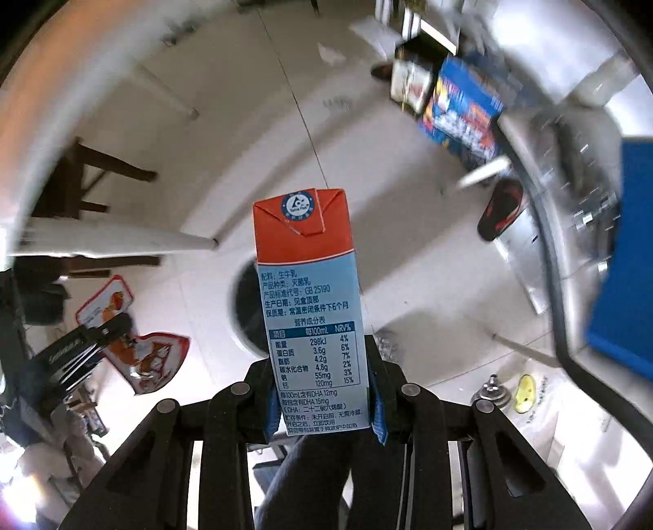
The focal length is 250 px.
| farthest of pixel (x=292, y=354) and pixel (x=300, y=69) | Pixel (x=300, y=69). |
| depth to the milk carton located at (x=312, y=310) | 8.7 cm. |
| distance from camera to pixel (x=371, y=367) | 9.1 cm. |
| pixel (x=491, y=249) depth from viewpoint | 63.6 cm. |
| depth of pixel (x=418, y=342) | 68.8 cm. |
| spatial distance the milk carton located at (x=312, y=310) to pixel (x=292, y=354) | 1.8 cm. |
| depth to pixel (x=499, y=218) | 60.6 cm. |
